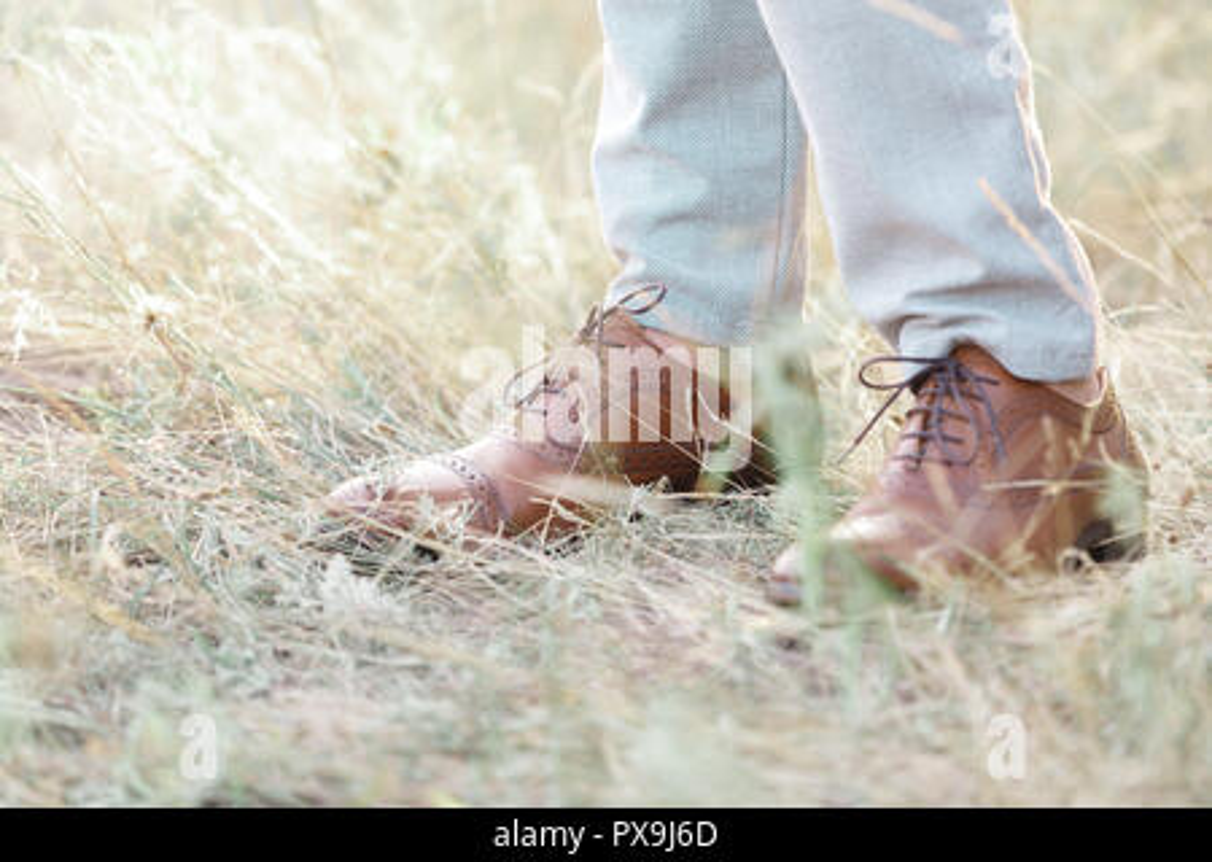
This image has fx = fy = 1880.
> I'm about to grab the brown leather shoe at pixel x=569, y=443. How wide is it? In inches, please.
Approximately 3.5 inches
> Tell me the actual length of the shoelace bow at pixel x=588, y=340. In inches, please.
Approximately 4.8 inches
